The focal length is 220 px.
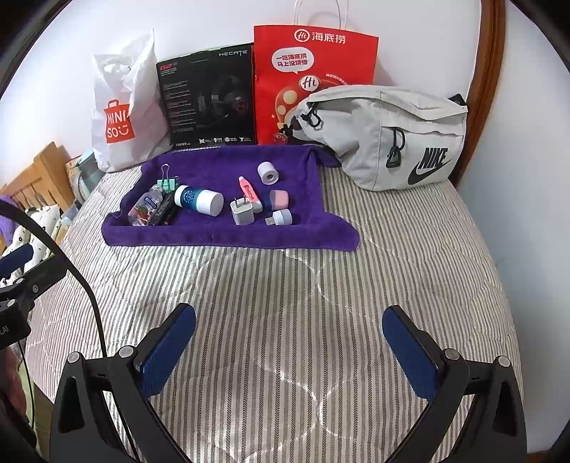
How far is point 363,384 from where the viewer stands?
181 mm

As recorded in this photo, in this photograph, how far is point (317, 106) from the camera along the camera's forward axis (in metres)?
0.30

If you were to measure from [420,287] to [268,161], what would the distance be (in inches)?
12.06

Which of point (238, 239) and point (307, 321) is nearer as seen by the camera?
point (307, 321)

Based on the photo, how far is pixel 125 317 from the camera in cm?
21.3

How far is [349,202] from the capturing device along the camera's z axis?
34.2 cm

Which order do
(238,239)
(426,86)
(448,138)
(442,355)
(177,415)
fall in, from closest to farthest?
(442,355) < (177,415) < (238,239) < (448,138) < (426,86)

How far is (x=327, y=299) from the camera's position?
242mm

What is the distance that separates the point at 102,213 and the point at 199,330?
35.4cm

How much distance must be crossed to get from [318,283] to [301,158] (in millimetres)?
231

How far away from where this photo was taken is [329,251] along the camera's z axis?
282mm

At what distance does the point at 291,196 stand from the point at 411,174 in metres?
0.21

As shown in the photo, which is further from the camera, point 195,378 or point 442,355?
point 195,378

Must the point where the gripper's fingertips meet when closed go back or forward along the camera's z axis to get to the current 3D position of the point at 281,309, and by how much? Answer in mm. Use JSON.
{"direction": "forward", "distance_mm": 106}

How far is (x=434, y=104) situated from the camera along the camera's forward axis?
29.5 centimetres

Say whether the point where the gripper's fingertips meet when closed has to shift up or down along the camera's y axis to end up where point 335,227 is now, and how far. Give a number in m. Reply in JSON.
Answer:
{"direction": "up", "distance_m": 0.055}

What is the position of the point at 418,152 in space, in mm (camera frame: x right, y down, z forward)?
(215, -150, 297)

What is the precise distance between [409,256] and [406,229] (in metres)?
0.05

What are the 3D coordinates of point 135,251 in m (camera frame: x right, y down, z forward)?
(-0.237, 0.013, 0.277)

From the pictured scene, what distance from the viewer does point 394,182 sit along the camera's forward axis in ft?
1.08

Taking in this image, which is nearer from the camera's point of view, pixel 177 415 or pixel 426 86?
pixel 177 415

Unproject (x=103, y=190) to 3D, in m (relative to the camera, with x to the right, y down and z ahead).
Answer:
(-0.448, -0.126, 0.376)

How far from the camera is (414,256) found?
27.8 centimetres

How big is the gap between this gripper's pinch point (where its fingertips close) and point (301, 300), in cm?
11.6

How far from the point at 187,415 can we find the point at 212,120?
1.660 feet

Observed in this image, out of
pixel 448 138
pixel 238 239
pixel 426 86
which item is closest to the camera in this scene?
pixel 238 239

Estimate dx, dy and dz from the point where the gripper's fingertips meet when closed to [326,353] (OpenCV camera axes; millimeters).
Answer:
(37, 78, 74)
